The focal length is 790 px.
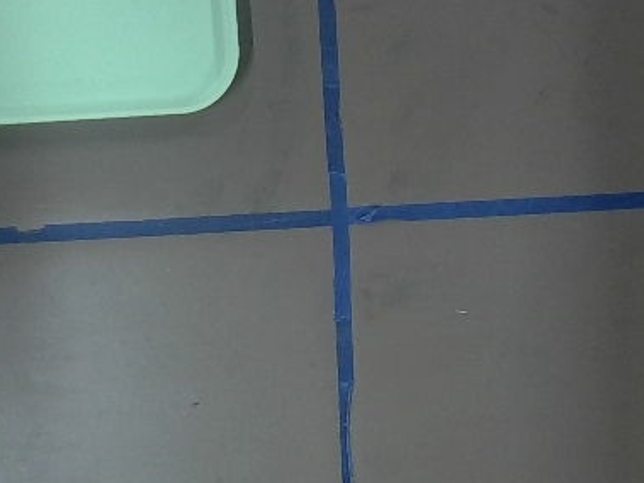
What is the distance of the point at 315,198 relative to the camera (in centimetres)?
47.7

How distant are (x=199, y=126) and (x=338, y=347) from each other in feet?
0.52

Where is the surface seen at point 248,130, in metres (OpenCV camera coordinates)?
(-0.043, -0.066, 0.472)

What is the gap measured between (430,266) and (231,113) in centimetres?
15.1

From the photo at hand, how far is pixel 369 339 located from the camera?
19.11 inches

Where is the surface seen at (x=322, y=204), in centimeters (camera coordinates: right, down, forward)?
(0.0, -2.2, 47.7)

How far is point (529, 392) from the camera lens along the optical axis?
1.614 feet

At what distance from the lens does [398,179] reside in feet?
1.57

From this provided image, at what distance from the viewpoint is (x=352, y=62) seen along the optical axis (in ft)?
1.54

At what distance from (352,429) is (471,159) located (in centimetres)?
18.2

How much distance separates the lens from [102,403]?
0.48 metres

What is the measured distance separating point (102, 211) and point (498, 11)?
0.26 meters

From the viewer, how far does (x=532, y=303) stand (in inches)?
19.17

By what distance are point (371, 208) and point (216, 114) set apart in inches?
4.21

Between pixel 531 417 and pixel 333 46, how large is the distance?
0.850ft

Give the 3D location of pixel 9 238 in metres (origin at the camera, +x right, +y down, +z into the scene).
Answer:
(-0.186, -0.001, 0.473)

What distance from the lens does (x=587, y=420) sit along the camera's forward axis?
1.624ft

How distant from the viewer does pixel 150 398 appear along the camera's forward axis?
0.48 m
